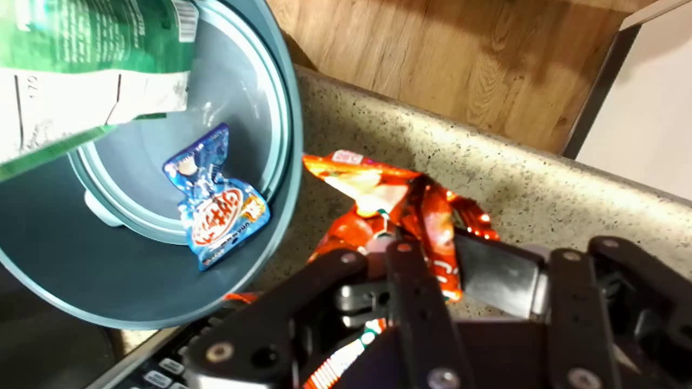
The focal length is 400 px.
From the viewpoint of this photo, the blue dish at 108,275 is 0.342 meters away.
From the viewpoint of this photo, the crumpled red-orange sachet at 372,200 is 0.166 meters away.
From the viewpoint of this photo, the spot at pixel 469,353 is 0.087 meters away.
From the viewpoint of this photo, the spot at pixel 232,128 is 0.364 meters away.
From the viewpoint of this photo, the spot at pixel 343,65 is 1.199 meters away.
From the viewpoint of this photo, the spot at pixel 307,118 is 0.370 meters away.
